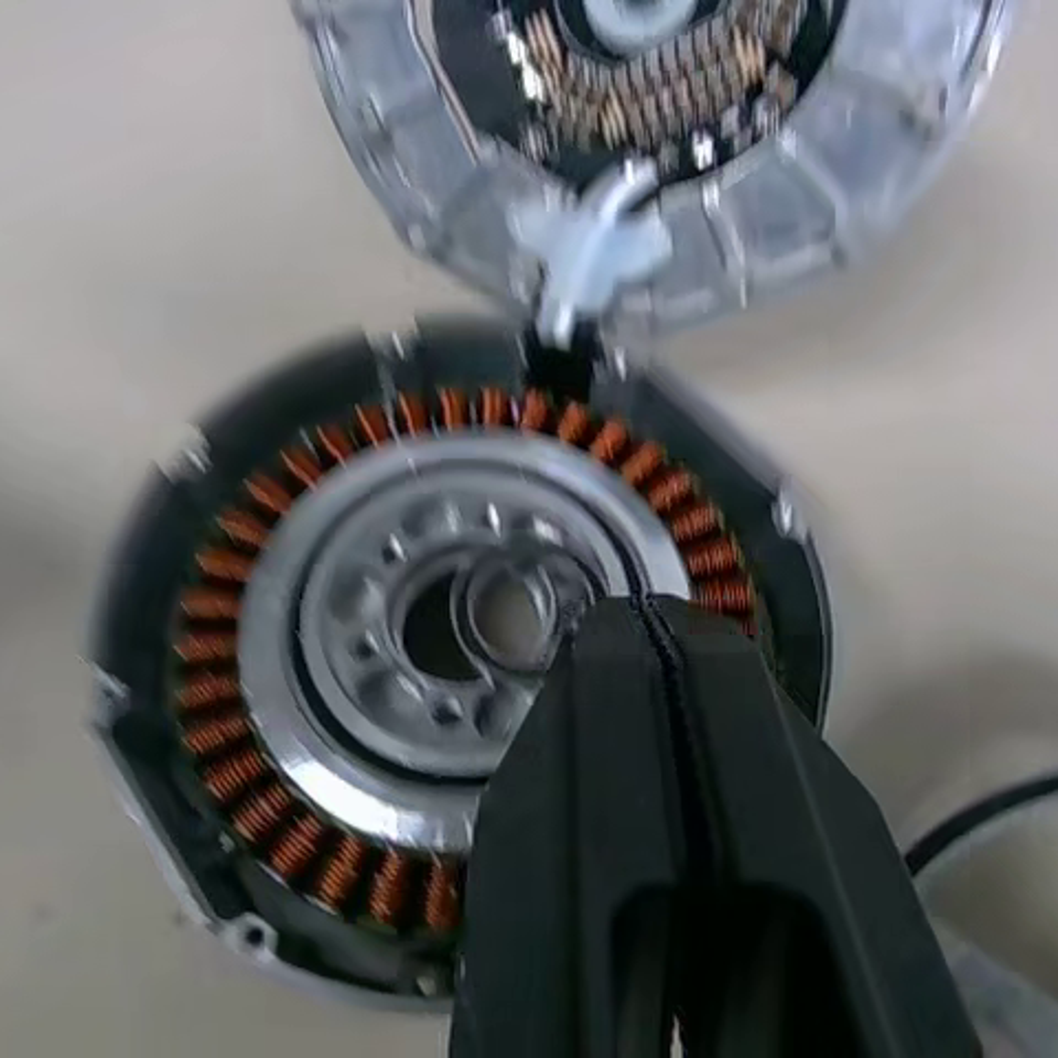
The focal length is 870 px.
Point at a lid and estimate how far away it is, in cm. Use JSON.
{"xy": [646, 166], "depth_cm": 12.0}
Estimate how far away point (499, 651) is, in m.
0.111
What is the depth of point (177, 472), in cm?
11.5
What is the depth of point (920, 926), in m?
0.056
